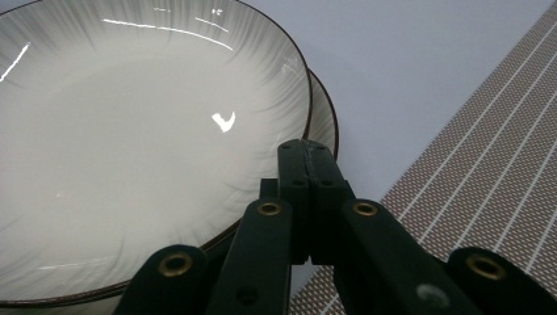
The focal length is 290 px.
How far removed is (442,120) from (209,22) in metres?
0.176

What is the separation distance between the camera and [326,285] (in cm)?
12.2

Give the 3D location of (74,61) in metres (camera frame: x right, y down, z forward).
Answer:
(-0.152, -0.072, 0.211)

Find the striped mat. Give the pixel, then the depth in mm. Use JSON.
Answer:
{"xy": [486, 151], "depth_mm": 160}

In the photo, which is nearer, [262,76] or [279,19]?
[262,76]

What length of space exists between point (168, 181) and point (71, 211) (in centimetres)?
5.0

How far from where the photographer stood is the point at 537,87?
0.190 meters

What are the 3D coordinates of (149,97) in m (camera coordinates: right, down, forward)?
(-0.086, -0.040, 0.191)

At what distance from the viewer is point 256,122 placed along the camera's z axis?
6.84 inches

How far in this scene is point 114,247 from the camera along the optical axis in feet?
0.426

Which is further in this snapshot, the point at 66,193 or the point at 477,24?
the point at 477,24

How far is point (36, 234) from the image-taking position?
0.140 meters

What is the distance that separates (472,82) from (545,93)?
0.043 m

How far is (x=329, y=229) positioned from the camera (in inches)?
3.04

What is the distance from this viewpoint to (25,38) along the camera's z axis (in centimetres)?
20.1

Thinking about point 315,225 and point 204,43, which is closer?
point 315,225

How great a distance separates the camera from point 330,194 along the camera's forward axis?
3.01 inches

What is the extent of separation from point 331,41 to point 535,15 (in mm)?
180
